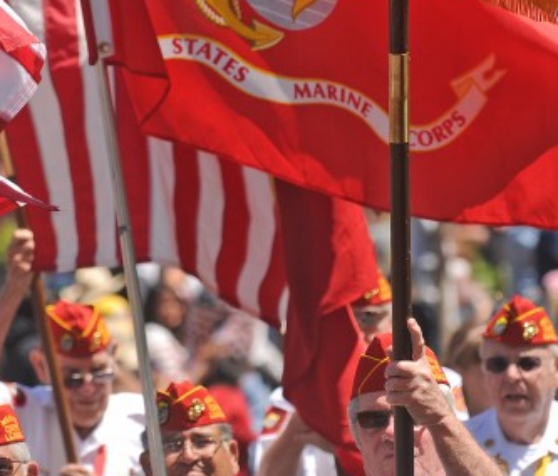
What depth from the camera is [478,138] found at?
1605cm

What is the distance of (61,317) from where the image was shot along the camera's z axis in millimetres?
18831

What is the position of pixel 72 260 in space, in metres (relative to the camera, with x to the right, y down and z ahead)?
(-0.78, 0.09, 17.55)

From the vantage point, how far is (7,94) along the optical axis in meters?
14.9

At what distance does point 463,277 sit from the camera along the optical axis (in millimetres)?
47707

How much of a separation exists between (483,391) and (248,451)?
2.34 meters

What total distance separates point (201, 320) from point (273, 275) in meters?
15.3

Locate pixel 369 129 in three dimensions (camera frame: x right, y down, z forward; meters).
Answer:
(0.31, -0.37, 15.80)

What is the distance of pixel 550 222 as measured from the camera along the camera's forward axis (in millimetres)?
16010

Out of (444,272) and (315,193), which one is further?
(444,272)

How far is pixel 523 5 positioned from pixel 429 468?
134 cm

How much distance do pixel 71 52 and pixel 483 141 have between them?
1.99 metres

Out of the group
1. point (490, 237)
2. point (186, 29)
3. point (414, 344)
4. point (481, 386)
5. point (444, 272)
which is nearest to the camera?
point (414, 344)

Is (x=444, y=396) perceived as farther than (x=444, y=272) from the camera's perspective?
No

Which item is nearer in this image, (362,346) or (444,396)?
(444,396)

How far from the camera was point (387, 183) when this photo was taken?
15799 millimetres

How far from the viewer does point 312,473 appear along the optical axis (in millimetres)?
18843

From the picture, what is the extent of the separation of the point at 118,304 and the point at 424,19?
16656 mm

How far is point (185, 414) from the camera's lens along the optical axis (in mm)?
16165

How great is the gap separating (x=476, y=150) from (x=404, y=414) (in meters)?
3.90

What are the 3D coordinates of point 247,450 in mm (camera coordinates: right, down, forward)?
(-153, 1018, 22231)

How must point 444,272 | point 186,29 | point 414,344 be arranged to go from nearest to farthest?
point 414,344
point 186,29
point 444,272

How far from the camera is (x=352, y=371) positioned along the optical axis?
1622cm
